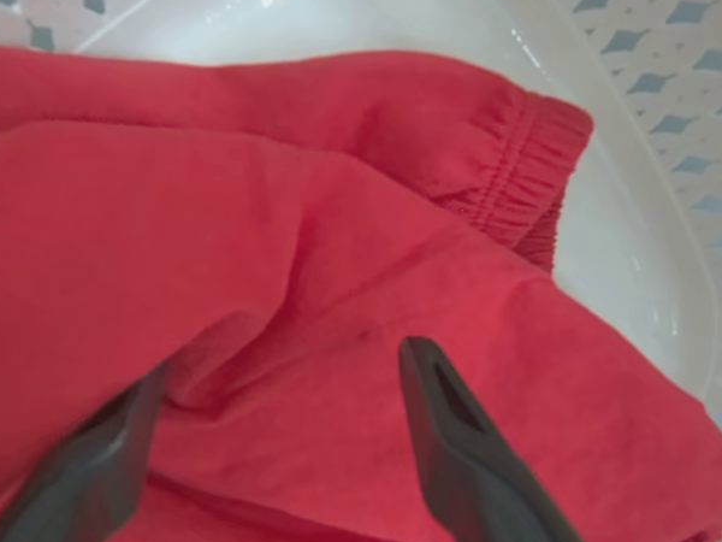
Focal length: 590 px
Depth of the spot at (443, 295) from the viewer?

The estimated depth of the spot at (443, 295) from the camera is 128 millimetres.

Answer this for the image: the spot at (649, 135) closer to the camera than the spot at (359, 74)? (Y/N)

N

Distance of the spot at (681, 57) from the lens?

The camera depth at the spot at (681, 57) is 148 millimetres.

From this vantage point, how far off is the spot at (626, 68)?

Looking through the camera, the spot at (626, 68) is about 159 millimetres away.

